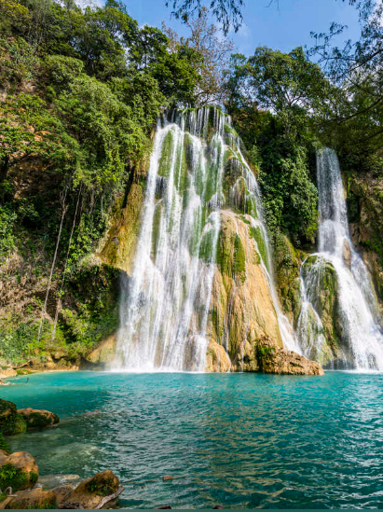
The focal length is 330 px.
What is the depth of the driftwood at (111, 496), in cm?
328.3
